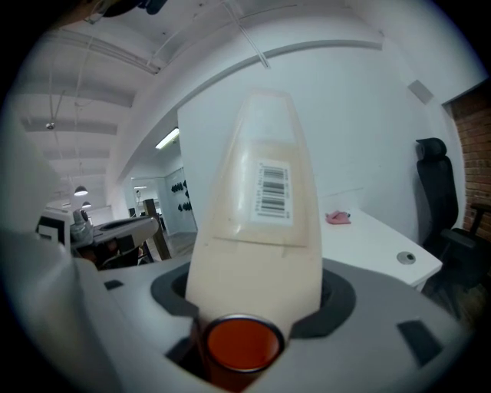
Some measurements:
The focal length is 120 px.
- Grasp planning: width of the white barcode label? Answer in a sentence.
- Side to side, the width of the white barcode label is about 2.6 centimetres.
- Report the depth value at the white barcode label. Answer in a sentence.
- The white barcode label appears at a camera distance of 7.7 centimetres.
